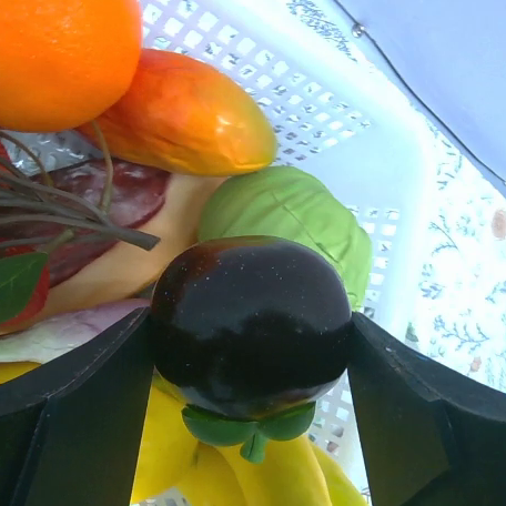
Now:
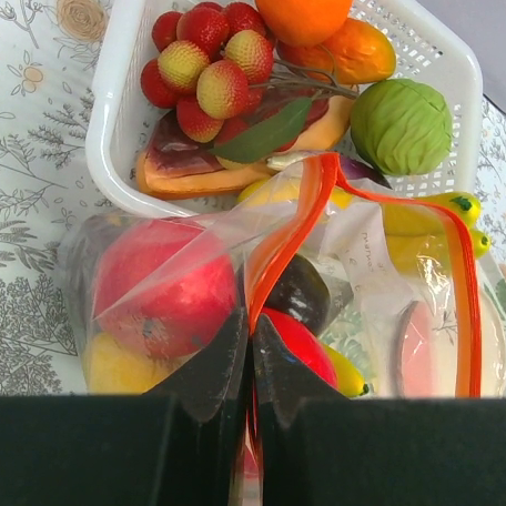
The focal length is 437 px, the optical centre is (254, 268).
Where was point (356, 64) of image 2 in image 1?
[188, 154]
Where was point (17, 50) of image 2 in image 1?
out of view
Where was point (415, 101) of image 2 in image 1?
[290, 239]
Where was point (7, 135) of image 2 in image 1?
out of view
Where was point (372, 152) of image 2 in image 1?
hidden
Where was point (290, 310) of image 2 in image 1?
out of view
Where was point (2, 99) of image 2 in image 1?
out of view
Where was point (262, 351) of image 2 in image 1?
on the gripper
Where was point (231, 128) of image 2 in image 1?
out of view
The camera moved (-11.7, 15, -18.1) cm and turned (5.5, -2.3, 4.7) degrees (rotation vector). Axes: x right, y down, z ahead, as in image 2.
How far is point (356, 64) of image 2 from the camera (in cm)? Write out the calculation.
Match in image 1: (188, 154)
Lens distortion: small
Without the rotation = (188, 154) rotated by (-5.5, 2.3, -4.7) degrees = (200, 203)
Disparity in x = 200 − 356 = -156 px
Pixels from centre = 200 − 254 = -54 px
Depth = (focal length × move right − pixels from centre × move ahead) ÷ disparity = (437 × (-11.7) − (-54) × (-18.1)) ÷ (-156) = (-5112.9 − 977.4) ÷ (-156) = -6090.3 ÷ (-156) = 39.0 cm
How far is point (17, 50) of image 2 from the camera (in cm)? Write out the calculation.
Match in image 1: out of view, so can't triangulate
Estimated depth ≈ 32.3 cm
